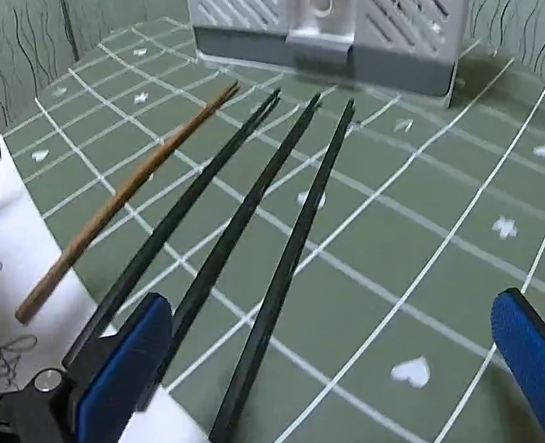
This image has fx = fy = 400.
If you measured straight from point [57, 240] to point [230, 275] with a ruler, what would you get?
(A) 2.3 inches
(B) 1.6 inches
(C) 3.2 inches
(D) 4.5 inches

D

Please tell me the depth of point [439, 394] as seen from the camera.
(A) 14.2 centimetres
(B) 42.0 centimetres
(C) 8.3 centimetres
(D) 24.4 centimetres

A

